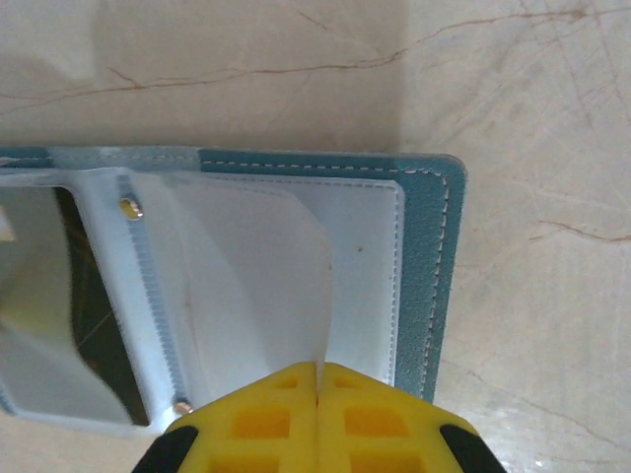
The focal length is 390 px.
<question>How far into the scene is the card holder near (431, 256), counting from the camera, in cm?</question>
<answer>10.0cm, roughly.</answer>
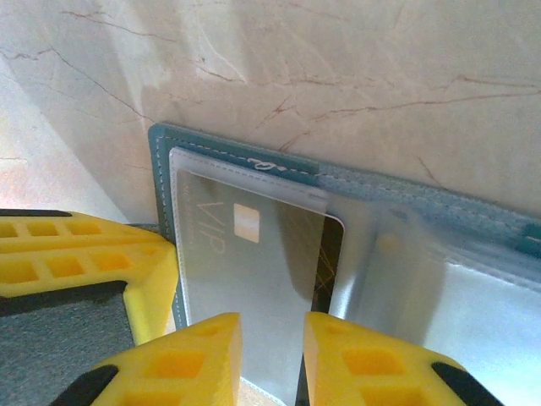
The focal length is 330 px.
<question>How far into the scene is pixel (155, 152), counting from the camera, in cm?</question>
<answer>10.8cm, roughly.</answer>
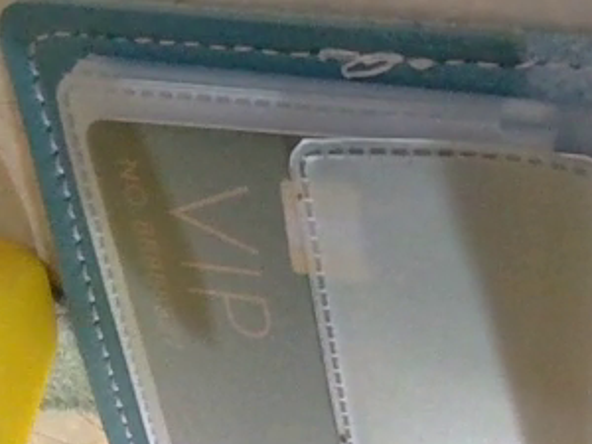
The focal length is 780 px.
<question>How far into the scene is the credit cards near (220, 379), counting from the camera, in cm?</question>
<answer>9.8cm, roughly.</answer>
